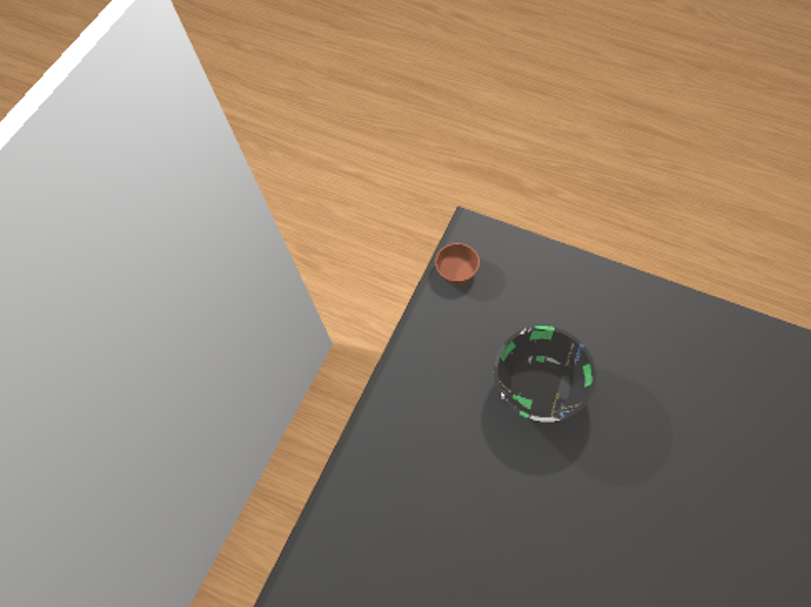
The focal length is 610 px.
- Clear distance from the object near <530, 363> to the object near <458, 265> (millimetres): 93
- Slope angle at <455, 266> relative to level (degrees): 0
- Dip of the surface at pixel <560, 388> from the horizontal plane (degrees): 2
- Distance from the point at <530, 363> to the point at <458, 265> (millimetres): 146
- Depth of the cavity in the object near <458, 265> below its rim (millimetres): 14
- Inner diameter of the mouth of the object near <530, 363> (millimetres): 97
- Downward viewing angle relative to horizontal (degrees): 62
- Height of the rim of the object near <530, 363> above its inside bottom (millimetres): 34
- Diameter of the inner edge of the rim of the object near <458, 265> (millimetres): 48
